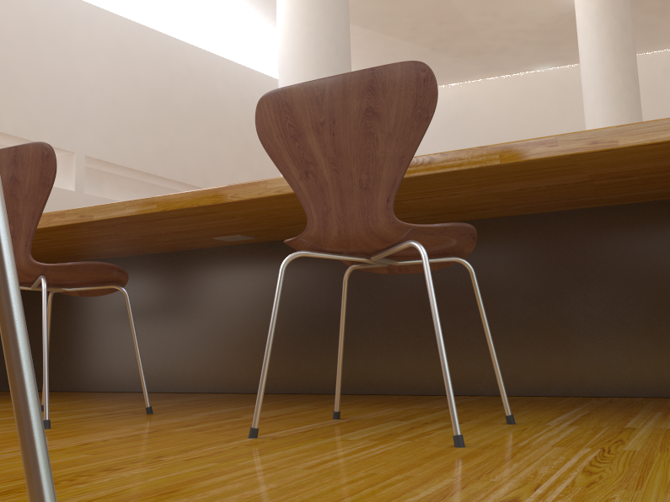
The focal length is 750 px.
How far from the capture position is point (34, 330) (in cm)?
329

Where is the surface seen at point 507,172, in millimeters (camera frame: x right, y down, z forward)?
(400, -183, 1755)

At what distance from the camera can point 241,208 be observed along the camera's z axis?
2091mm

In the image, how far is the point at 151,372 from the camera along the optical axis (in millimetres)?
2970

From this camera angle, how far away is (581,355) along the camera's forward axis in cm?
226

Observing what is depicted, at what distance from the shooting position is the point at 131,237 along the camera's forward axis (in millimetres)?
2577

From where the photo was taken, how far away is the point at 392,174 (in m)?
1.40

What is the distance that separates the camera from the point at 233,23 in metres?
6.67

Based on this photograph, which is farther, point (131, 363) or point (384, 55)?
point (384, 55)

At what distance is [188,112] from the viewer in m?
6.01

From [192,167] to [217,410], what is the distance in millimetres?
4172

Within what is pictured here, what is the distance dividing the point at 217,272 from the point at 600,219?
1396 mm

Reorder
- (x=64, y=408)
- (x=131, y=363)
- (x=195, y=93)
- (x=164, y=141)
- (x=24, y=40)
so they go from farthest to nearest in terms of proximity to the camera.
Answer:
(x=195, y=93)
(x=164, y=141)
(x=24, y=40)
(x=131, y=363)
(x=64, y=408)

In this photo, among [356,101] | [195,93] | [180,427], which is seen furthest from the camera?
[195,93]

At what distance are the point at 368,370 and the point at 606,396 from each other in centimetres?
75

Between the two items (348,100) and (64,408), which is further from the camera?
(64,408)

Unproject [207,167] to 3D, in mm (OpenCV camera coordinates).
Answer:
(-1065, -702, 6194)

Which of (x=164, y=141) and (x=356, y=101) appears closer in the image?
(x=356, y=101)

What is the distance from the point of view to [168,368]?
293 cm

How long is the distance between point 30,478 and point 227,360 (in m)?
2.50

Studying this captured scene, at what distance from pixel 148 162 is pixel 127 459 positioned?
4.55m

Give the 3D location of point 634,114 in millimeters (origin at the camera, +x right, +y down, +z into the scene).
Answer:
(2345, -1077, 5970)

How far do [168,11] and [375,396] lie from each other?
462cm
